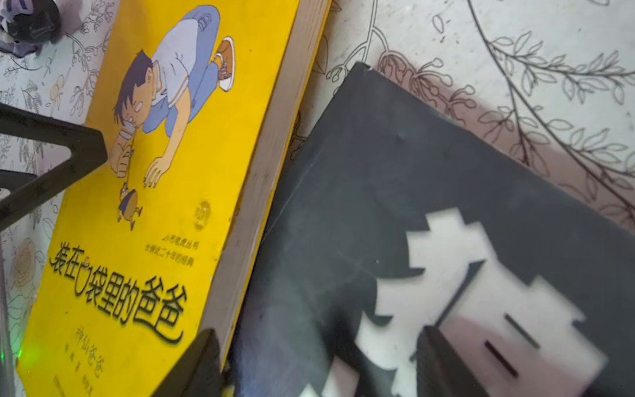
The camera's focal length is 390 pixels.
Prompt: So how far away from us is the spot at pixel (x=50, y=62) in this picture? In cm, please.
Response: I'd estimate 26 centimetres.

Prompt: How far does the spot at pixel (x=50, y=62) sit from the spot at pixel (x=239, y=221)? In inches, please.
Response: 9 inches or so.

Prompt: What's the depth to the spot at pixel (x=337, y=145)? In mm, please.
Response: Maybe 126 millimetres.

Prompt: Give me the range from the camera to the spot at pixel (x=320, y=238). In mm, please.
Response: The spot at pixel (x=320, y=238) sits about 125 millimetres away.

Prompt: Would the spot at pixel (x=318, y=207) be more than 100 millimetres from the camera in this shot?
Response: Yes

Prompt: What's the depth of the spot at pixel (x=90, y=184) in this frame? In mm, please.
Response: I'd say 200 millimetres.

